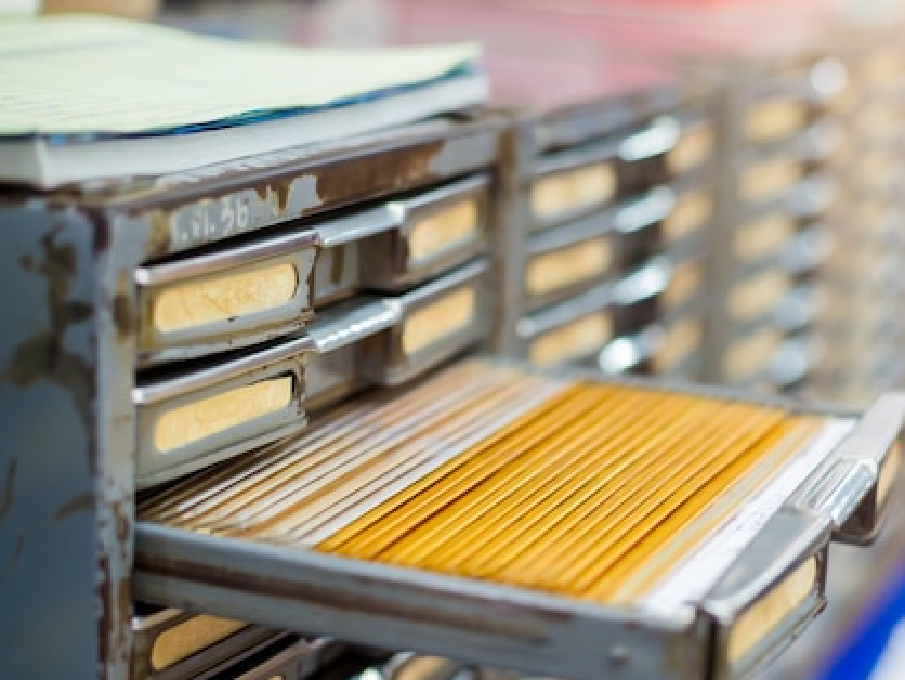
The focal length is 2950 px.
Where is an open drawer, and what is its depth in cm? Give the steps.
Position in the image: (533, 522)
Endpoints: (137, 535), (877, 516)
Size in the image = √((877 − 137)² + (535 − 516)²) = 740 px
Actual size ≈ 36.0 cm
Distance = focal length × actual size / size in the image = 2950 × 36.0 / 740 = 143.5 cm
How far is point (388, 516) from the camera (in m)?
1.441
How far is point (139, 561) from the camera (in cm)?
142.4
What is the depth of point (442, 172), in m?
1.670
